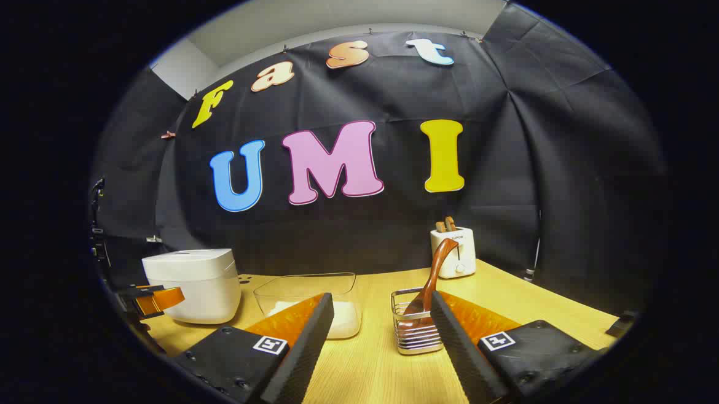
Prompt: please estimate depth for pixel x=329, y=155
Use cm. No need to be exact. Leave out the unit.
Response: 70

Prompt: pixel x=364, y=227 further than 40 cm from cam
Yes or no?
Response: Yes.

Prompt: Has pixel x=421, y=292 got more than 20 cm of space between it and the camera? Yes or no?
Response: Yes.

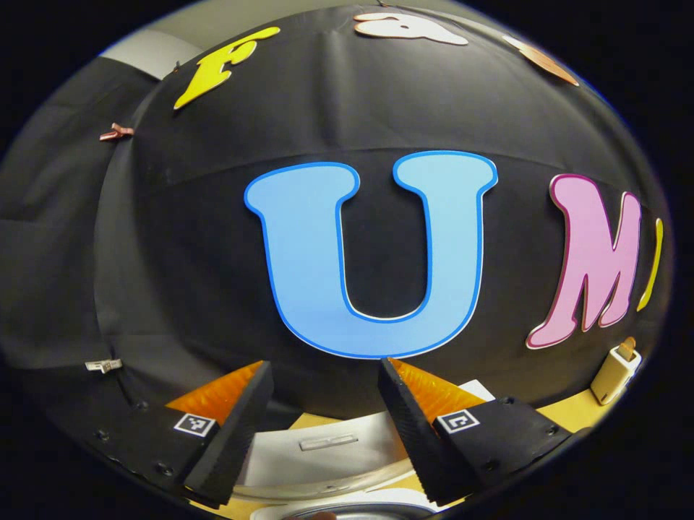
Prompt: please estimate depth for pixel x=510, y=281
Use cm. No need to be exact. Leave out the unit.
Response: 25

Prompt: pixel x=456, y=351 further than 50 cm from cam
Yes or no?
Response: No.

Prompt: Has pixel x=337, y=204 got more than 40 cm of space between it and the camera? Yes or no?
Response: No.

